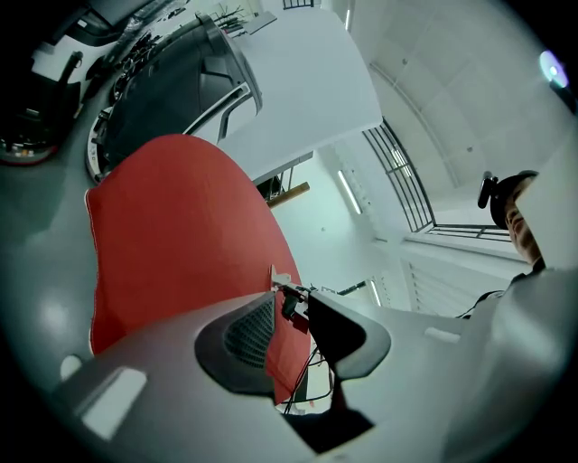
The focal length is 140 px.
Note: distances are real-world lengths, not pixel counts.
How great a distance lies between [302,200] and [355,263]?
2444mm

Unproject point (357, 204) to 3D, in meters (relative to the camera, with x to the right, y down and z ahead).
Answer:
(1.641, -0.587, 3.180)

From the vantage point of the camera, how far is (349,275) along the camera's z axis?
3.861 meters

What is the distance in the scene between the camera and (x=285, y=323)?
42.4cm

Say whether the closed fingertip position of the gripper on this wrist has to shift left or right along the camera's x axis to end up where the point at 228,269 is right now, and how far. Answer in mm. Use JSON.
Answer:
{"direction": "left", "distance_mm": 160}

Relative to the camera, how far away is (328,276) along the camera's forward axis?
12.956 feet

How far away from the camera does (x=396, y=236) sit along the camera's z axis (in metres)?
2.493

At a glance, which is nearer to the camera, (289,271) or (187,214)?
(187,214)

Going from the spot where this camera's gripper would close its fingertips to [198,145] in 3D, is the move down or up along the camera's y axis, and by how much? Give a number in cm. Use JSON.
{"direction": "up", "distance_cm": 33.8}

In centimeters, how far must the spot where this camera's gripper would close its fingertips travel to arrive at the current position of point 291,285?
37.2

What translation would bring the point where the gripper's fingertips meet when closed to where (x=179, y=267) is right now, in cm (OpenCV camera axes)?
(-19.8, 1.3, 8.1)

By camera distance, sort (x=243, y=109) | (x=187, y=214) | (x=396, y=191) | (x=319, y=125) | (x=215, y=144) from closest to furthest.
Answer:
1. (x=187, y=214)
2. (x=243, y=109)
3. (x=215, y=144)
4. (x=319, y=125)
5. (x=396, y=191)

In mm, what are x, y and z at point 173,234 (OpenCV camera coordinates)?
(-213, 11, 205)

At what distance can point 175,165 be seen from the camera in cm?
25.7

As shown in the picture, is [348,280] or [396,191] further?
[348,280]

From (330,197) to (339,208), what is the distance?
1.319 ft

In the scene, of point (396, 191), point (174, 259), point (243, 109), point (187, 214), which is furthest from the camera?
point (396, 191)

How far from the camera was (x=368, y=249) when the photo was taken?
3.721 metres

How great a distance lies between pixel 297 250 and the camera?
400.9 centimetres

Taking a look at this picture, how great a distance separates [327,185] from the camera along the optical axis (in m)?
3.737

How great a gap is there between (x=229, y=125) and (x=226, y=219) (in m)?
0.766

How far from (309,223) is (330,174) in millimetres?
1532

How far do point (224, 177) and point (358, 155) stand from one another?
3.009 meters

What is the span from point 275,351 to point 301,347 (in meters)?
0.200

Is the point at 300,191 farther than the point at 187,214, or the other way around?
the point at 300,191

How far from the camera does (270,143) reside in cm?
101.5

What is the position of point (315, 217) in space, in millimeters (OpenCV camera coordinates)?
(704, -315, 3859)
